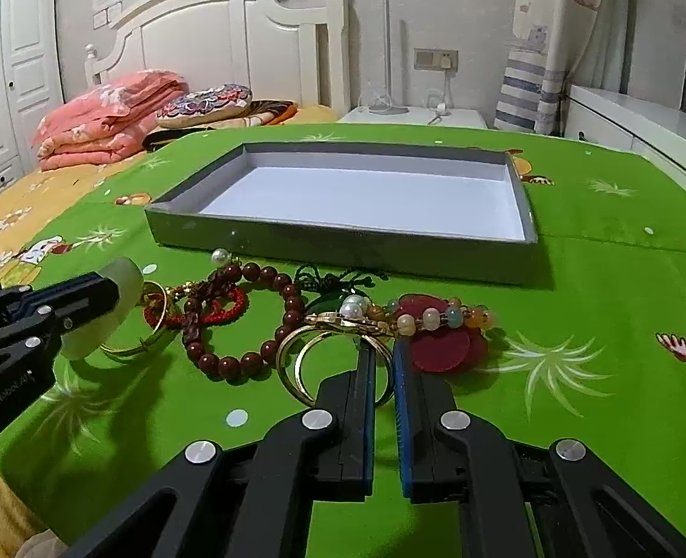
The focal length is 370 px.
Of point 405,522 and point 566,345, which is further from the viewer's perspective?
point 566,345

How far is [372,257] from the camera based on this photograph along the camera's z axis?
0.748ft

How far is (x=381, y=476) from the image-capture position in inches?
5.21

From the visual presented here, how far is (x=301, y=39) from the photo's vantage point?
1.26 metres

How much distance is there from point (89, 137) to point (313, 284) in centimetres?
148.6

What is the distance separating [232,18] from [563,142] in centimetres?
146.3

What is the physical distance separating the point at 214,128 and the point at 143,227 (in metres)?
0.91

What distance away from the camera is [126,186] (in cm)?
41.6

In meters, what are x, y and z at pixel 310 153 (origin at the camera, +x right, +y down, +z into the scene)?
(-0.036, -0.132, 0.378)

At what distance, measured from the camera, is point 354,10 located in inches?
46.21

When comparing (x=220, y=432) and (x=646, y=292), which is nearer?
(x=220, y=432)

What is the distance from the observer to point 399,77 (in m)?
1.30

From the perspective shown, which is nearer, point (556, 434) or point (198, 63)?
point (556, 434)

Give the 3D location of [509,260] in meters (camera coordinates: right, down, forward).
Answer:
(0.097, -0.010, 0.202)

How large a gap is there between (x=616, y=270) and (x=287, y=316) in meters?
0.22

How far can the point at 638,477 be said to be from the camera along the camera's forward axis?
0.10 m

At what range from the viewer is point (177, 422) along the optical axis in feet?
0.51

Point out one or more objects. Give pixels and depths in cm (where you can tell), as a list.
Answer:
- thin gold bangle [146, 323]
- thin gold rings [310, 353]
- red pendant [436, 335]: 16.1 cm
